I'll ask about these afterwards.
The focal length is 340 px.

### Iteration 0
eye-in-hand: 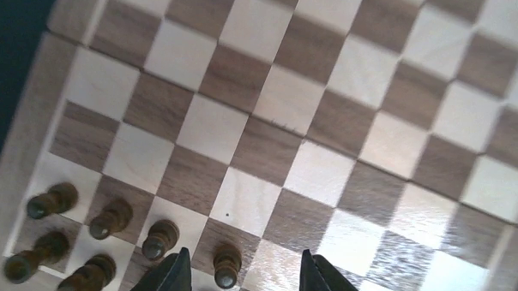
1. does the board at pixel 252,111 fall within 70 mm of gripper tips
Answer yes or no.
no

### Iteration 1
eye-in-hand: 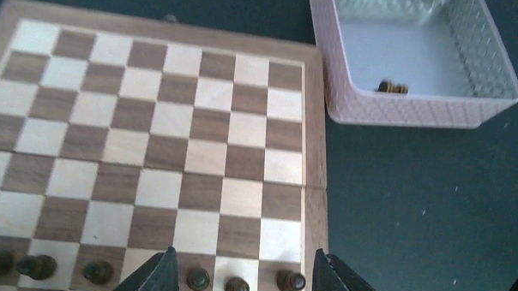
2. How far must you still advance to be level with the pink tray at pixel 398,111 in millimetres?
223 mm
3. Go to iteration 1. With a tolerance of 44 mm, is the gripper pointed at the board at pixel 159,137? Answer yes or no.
no
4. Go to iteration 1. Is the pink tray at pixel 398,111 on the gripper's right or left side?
right
